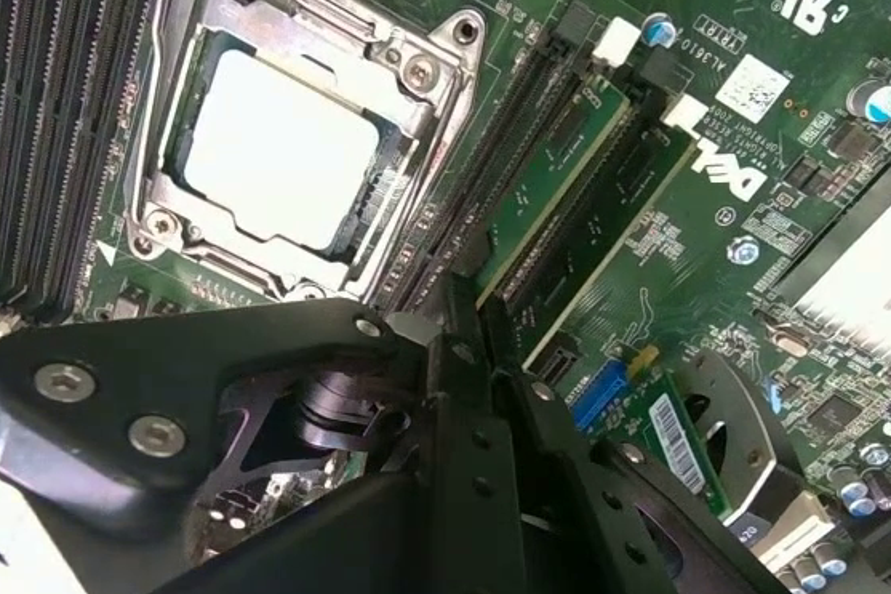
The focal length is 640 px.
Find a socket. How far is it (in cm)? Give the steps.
Position in the image: (285, 148)
Endpoints: (166, 103), (438, 171)
Size in pixels = √((438 - 166)² + (171 - 103)²) = 280 px
Real size ≈ 7.1 cm
Depth = focal length · real size / size in pixels = 640 · 7.1 / 280 = 16.2 cm
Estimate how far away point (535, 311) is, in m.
0.17
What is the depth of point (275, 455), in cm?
10.6
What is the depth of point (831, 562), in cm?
21.7
